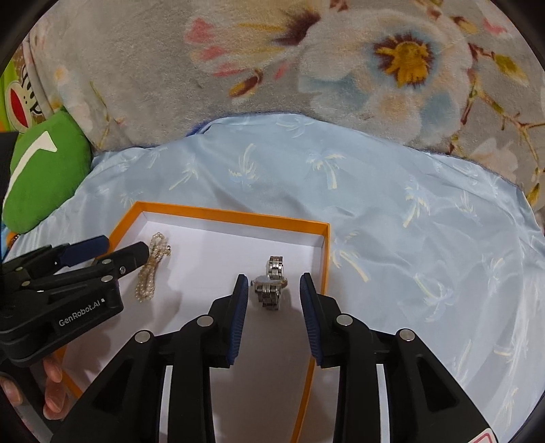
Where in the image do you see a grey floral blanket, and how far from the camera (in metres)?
[307, 68], 0.188 metres

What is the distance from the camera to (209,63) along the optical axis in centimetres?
19.7

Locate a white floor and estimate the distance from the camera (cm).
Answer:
[218,258], 18.1 cm

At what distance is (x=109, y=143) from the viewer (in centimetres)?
32.4

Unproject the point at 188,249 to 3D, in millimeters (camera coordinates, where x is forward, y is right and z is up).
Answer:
(188, -81, -19)

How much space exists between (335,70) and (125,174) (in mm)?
327

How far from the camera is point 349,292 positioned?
153 mm

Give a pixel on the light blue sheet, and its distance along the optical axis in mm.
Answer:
(426,239), 160 mm

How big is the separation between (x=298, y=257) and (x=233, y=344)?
0.369 ft

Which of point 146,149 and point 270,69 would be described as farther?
point 146,149

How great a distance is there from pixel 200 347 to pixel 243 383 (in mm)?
80

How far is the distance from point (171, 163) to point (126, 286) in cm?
17.9

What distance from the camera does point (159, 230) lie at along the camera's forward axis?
0.205 meters

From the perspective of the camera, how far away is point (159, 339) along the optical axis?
0.068m

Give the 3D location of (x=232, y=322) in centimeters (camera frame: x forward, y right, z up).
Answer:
(8.0, -1.7, -3.9)

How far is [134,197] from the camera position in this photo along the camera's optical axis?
0.771 ft

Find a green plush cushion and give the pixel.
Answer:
(44,170)

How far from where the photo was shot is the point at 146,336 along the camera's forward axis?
6.3cm

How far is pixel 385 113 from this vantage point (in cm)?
20.4

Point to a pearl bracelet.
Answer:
[150, 269]

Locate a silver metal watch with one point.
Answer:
(271, 285)

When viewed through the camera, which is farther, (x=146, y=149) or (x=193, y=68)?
(x=146, y=149)

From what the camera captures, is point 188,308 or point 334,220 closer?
point 188,308
